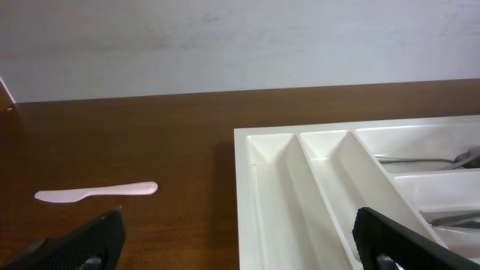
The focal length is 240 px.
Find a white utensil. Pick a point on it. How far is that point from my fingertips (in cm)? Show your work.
Where the fingertips would meet: at (238, 221), depth: about 9.5 cm
White utensil: at (145, 187), depth: about 34.1 cm
Forward = object depth - fingertip depth = 34.1 - 9.5 = 24.6 cm
Right of the fingertips: about -13.3 cm
Down from the fingertips: about 4.0 cm
Distance = sqrt(forward^2 + right^2 + down^2) = sqrt(24.6^2 + (-13.3)^2 + 4.0^2) = 28.2 cm
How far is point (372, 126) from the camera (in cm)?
36.8
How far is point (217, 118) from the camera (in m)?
0.506
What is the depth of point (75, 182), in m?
0.361
